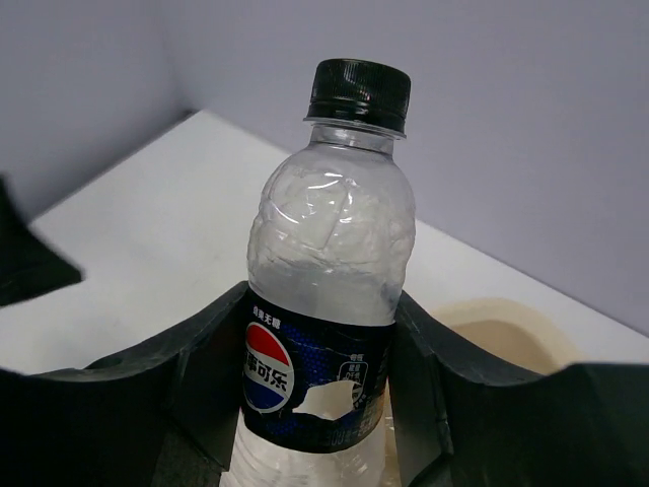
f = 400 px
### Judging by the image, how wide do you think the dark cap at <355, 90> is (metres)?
To fit around the dark cap at <355, 90>, the fingers should spread 0.016 meters.

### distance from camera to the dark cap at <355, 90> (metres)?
The dark cap at <355, 90> sits 0.109 meters from the camera.

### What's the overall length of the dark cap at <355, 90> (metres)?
Based on the photo, the length of the dark cap at <355, 90> is estimated at 0.028 meters.

